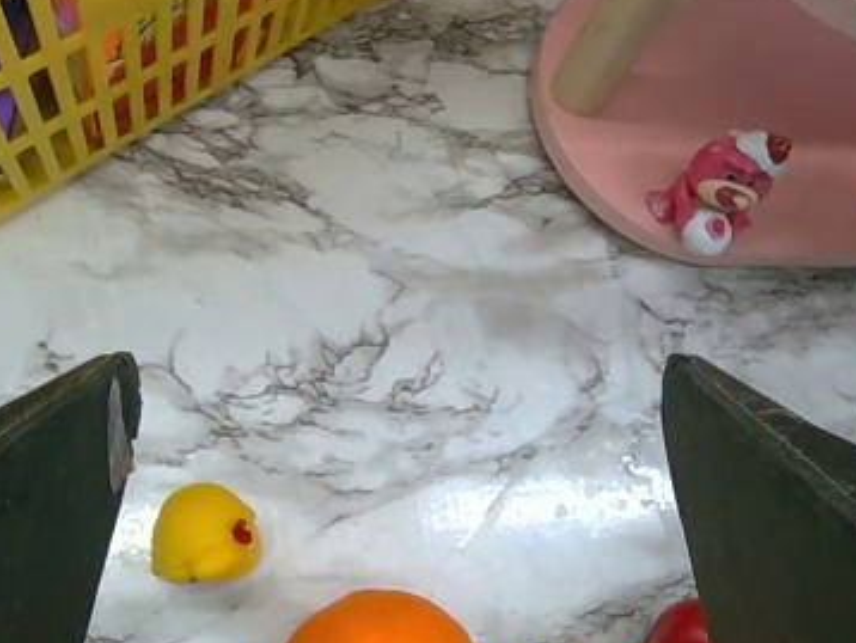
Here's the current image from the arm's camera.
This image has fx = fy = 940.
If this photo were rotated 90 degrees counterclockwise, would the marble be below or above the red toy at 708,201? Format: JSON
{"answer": "below"}
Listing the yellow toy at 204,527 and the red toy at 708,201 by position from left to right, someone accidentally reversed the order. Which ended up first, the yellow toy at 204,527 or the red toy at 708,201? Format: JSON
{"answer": "the red toy"}
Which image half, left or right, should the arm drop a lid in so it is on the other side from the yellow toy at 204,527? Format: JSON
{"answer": "right"}
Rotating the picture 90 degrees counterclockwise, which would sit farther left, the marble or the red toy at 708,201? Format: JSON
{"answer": "the red toy"}
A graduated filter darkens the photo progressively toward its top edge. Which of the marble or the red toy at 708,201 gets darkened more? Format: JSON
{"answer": "the red toy"}
